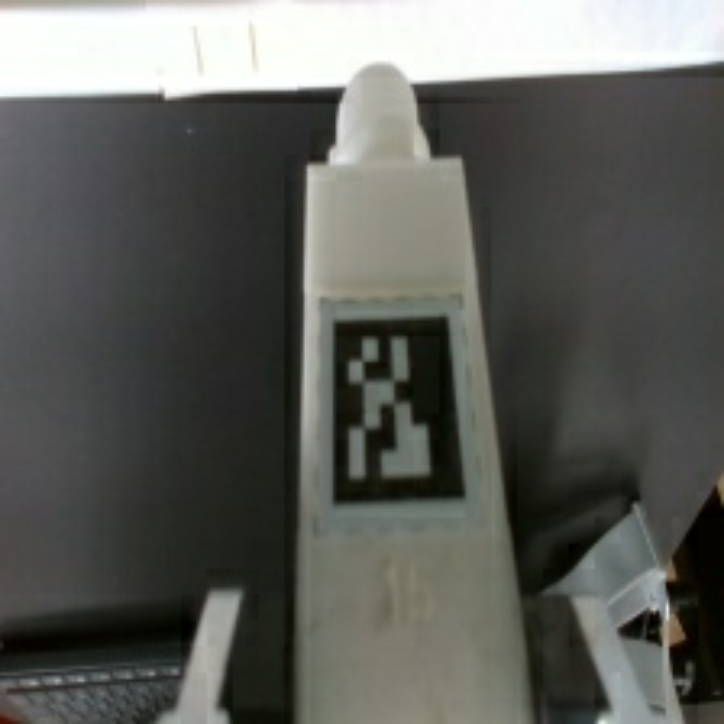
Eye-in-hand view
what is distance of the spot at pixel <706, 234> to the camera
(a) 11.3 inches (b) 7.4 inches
(a) 11.3 inches

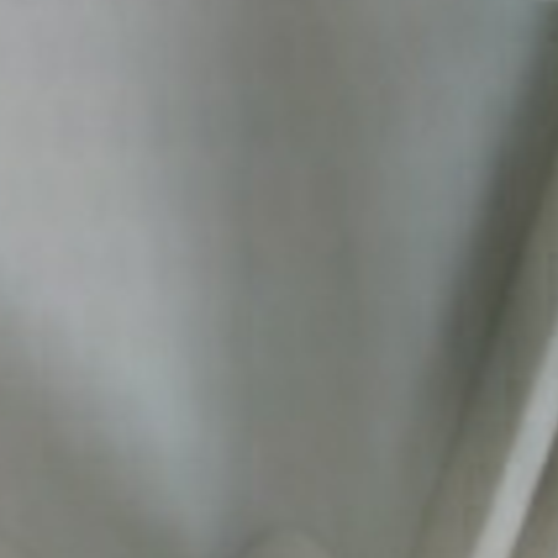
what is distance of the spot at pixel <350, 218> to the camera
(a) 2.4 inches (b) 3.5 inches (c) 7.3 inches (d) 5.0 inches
(c) 7.3 inches

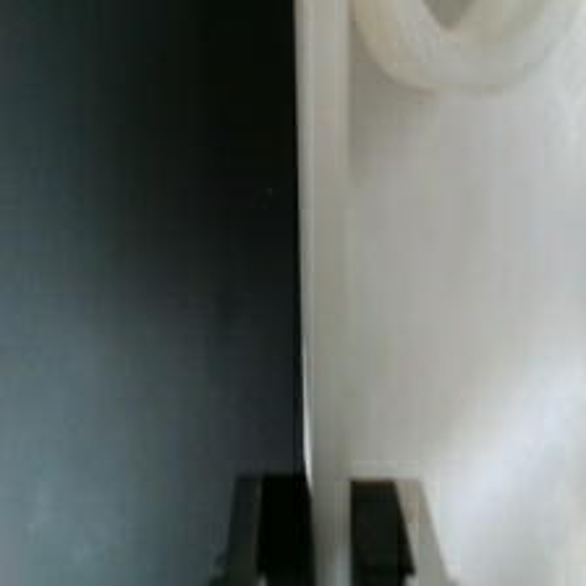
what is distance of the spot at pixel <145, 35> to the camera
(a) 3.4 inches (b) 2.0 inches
(a) 3.4 inches

